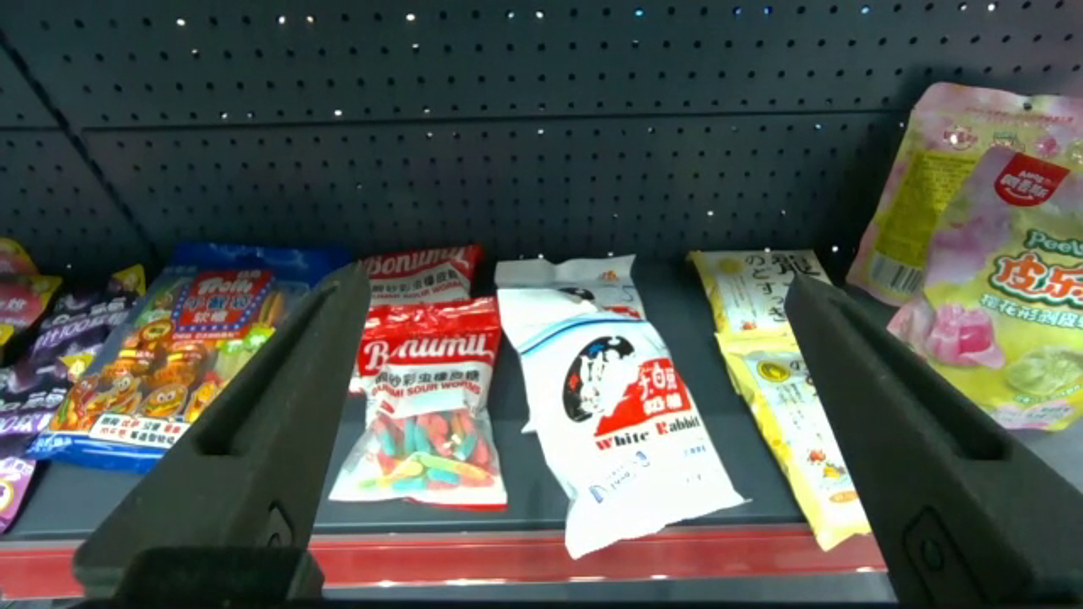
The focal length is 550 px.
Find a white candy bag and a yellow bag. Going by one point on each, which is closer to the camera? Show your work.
White candy bag: pixel (633, 462), depth ≈ 39.2 cm
Yellow bag: pixel (765, 364), depth ≈ 47.6 cm
Depths: 39.2 < 47.6
Answer: white candy bag
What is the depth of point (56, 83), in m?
0.450
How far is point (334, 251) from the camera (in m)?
0.559
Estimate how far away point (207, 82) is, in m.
0.452
